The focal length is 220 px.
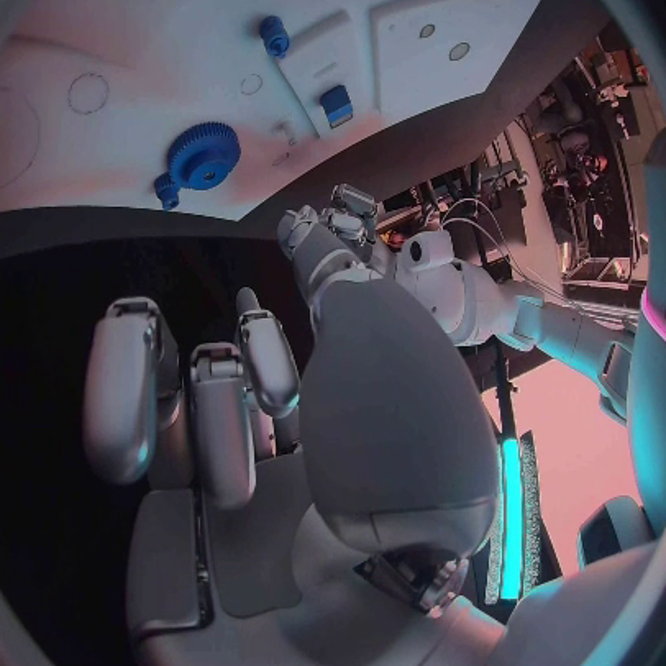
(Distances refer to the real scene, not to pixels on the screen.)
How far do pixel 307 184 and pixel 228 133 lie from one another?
0.19 m

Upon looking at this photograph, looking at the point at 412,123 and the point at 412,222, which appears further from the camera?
the point at 412,222

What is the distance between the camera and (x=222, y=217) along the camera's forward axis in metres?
0.27

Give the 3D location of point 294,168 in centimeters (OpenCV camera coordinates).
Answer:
(-4.6, -16.5, 24.2)

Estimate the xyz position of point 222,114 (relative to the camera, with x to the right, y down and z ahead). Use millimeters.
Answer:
(-77, -126, 114)

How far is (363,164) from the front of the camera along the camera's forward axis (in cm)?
32.0

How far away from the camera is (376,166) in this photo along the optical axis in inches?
13.54

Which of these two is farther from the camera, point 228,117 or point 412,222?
point 412,222

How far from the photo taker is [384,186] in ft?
1.57

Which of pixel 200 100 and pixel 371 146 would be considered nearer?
pixel 200 100

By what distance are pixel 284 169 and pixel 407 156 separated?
9.88 inches

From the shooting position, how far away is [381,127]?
0.22 meters

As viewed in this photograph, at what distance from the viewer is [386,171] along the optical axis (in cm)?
38.7

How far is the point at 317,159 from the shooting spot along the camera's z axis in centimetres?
24.6

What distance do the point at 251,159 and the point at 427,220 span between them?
1.42 metres

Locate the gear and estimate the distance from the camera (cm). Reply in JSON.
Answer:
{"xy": [202, 153], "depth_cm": 12.4}

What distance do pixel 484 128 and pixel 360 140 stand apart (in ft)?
0.99

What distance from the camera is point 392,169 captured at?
39.0 cm
